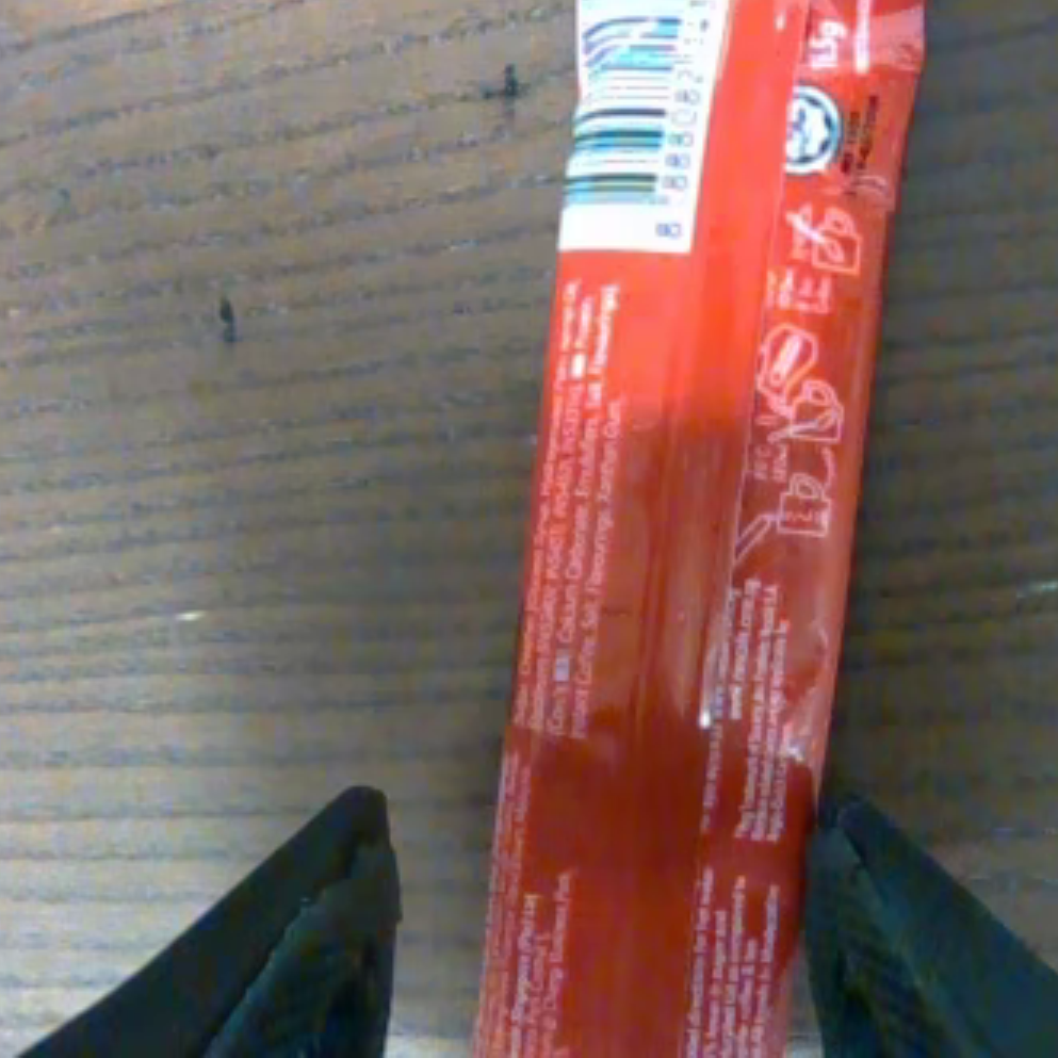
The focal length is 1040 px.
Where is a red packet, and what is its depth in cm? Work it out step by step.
Pixel: (749, 7)
Endpoints: (538, 465), (856, 494)
Size in the image = sqrt((856 - 538)^2 + (494 - 465)^2) = 319 px
Real size: about 2.8 cm
Distance from the camera = focal length * real size / size in the image = 1040 * 2.8 / 319 = 9.1 cm
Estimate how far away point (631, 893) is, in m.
0.087
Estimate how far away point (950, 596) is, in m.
0.096
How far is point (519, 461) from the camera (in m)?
0.104
